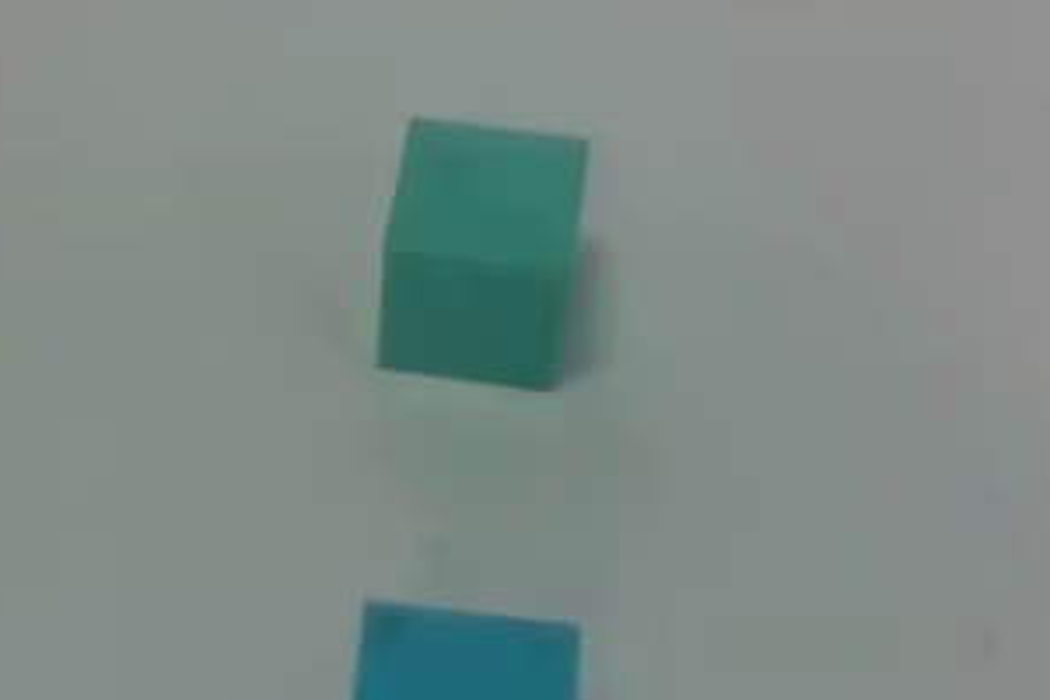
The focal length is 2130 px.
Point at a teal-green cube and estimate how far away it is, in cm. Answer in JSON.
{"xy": [481, 243], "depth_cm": 46.5}
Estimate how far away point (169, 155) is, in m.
0.54
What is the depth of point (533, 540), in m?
0.47
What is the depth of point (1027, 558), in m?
0.47
